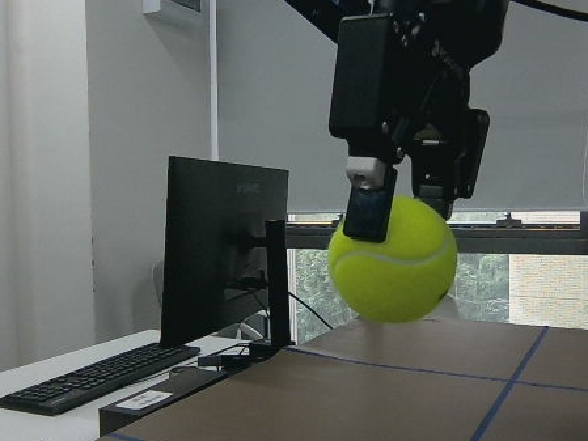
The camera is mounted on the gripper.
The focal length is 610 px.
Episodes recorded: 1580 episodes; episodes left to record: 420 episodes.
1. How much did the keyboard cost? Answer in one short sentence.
I can't tell the keyboard's price from a photo.
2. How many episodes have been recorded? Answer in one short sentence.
1580 episodes have been recorded.
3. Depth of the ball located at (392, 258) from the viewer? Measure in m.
Close to 0.30 m.
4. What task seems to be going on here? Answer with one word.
Grasping
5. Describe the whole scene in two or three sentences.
A black robotic gripper holds a yellow-green tennis ball above a brown surface marked with blue lines. To the left, a black monitor and a keyboard sit by a white desk. Behind them are pale walls and a window with a grey blind mostly pulled down.
